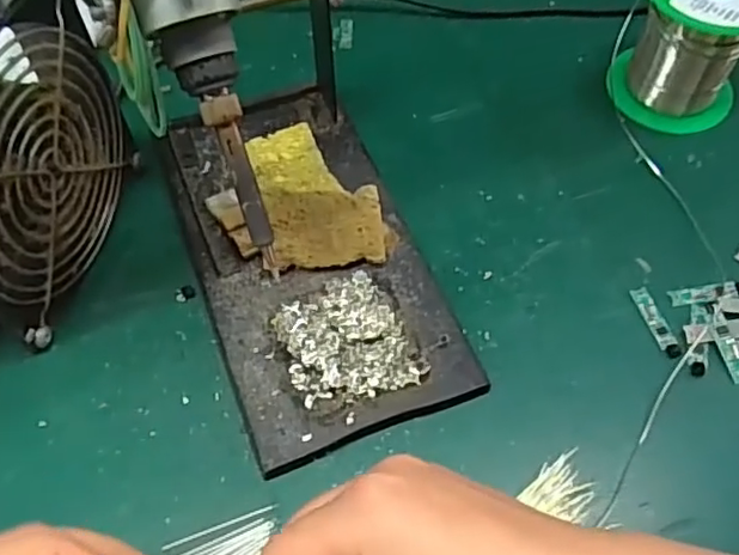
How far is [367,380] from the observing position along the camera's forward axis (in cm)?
29.8

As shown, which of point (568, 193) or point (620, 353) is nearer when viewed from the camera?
point (620, 353)

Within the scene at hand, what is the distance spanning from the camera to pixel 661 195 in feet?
1.169

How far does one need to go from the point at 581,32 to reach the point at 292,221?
218 millimetres

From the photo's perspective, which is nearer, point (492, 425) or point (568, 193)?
point (492, 425)

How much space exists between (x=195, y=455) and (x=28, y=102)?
153mm

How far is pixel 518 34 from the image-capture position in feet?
1.365

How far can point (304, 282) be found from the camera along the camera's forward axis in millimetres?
320

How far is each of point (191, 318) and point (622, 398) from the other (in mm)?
193

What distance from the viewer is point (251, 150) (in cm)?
35.1

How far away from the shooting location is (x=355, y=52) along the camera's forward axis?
1.336 feet

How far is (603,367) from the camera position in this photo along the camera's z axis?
1.014ft

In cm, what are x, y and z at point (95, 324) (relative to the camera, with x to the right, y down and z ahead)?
(-12.6, 2.2, 32.3)

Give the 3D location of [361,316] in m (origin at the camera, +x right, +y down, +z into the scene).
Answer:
(-0.003, 0.017, 0.306)

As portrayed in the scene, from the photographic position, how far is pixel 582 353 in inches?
12.35

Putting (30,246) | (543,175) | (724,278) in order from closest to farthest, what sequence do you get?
(30,246), (724,278), (543,175)

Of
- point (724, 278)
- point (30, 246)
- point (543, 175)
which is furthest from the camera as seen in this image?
point (543, 175)

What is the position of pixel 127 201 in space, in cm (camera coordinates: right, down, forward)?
(-11.9, -3.7, 34.6)

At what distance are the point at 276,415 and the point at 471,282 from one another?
0.111m

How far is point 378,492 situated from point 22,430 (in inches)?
6.82

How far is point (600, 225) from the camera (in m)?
0.349

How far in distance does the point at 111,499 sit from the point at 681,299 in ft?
0.866

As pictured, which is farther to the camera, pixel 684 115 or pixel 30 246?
pixel 684 115
